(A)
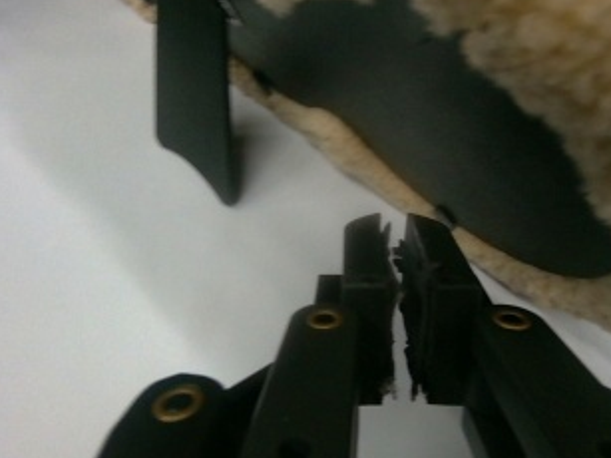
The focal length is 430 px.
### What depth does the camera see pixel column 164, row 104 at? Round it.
7in

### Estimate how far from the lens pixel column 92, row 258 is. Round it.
7in

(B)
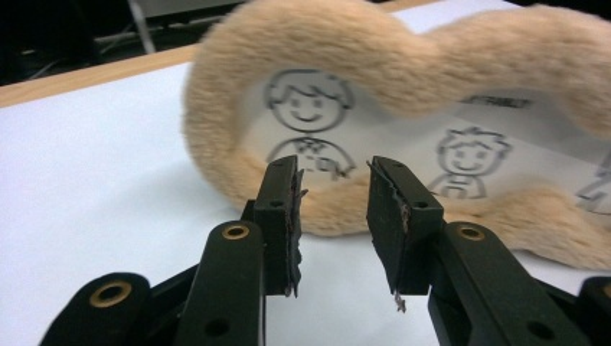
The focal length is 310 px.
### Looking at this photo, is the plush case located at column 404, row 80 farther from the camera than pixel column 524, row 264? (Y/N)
N

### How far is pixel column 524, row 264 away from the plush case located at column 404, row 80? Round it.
5in

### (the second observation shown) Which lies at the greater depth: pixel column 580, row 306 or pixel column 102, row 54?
pixel column 102, row 54

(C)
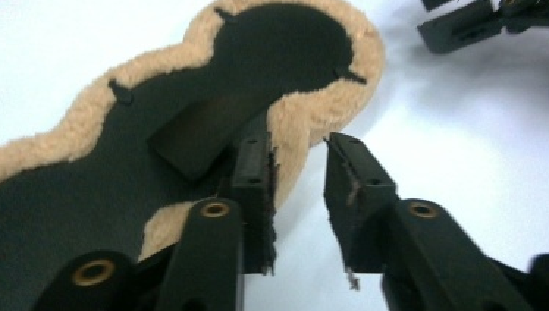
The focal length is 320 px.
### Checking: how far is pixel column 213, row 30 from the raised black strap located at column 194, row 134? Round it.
3in

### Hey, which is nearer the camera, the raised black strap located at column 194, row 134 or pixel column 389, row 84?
the raised black strap located at column 194, row 134

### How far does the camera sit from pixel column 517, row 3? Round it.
7in

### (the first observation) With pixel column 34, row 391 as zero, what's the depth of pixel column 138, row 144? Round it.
2in

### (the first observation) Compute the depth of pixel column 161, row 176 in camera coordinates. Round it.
7in

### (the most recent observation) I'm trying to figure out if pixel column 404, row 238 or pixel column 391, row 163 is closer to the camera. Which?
pixel column 404, row 238

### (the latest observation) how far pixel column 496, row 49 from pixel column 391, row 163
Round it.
6in

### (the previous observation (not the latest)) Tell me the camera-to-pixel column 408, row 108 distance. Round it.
5in

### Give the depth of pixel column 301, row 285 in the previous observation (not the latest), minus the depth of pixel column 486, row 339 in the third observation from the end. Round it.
4in

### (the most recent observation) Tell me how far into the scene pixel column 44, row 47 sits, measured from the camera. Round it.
10in

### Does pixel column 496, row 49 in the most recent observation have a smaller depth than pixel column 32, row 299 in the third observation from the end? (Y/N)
N

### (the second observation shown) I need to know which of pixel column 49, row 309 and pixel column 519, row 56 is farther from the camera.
pixel column 49, row 309

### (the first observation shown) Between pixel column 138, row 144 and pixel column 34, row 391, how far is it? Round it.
4in

